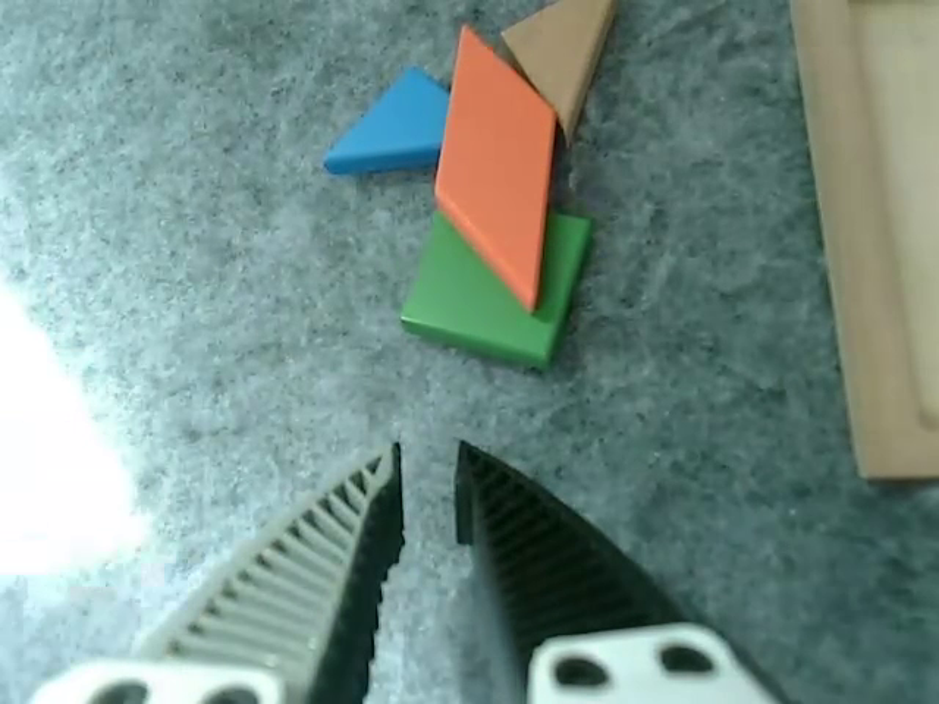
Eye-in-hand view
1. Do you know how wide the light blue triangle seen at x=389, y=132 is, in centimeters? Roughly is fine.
About 2 cm across.
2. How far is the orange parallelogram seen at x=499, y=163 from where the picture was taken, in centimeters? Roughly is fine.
It's roughly 15 cm from the lens.
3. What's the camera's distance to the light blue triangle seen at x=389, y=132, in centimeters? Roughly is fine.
15 cm, roughly.
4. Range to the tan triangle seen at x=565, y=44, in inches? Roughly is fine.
That's 6 in.
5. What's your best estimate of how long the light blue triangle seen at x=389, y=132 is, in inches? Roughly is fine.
About 1 in.
